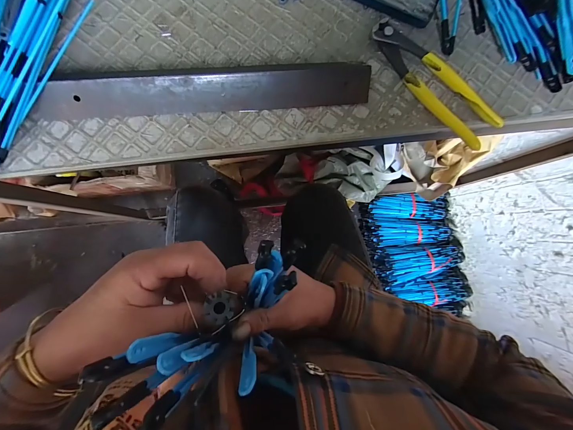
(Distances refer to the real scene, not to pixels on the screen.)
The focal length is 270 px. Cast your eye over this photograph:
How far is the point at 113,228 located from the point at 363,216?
90.6 cm

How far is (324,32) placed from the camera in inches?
11.33

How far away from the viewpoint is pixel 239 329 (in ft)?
0.732

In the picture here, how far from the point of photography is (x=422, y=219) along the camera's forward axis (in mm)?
976

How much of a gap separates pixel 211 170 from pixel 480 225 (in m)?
0.953

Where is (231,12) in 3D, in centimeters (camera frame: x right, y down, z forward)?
(-5.9, -21.7, 28.3)

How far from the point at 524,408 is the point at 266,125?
0.322 meters

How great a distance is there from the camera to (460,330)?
11.07 inches

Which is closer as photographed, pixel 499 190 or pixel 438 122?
pixel 438 122

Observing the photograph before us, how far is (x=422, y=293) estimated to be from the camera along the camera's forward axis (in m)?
0.934

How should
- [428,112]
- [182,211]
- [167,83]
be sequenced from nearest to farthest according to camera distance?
[167,83], [428,112], [182,211]

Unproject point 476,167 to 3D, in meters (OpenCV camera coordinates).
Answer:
(0.611, -0.154, 0.862)

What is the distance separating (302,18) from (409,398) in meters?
0.357

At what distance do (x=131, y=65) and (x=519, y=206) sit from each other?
93.1cm

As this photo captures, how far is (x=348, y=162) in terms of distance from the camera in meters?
0.901

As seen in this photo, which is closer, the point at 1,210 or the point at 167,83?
the point at 167,83

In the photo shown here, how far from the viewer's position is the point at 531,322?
0.739 meters

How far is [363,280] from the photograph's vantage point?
0.457 metres

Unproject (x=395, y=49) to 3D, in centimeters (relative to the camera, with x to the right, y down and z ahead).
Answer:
(11.6, -17.6, 28.1)

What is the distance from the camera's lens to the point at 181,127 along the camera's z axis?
271mm

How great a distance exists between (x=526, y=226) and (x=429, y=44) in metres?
0.683

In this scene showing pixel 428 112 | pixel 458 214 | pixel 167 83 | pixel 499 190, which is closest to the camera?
pixel 167 83

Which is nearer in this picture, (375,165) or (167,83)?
(167,83)
